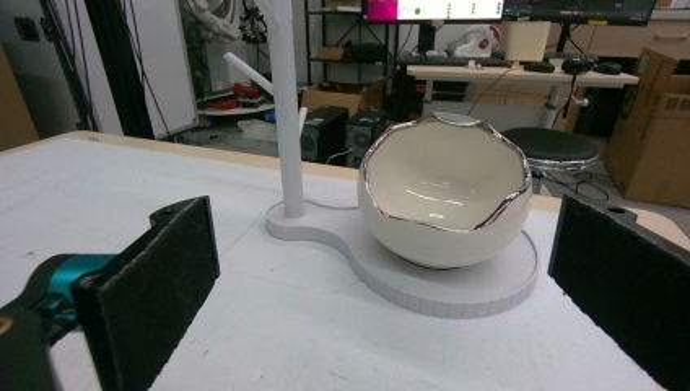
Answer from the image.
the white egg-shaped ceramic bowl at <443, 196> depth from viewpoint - 32 centimeters.
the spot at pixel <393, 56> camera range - 297 centimeters.
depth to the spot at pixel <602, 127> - 207 centimeters.
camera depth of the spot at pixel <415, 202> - 32 centimeters.
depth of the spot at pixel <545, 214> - 38 centimeters.
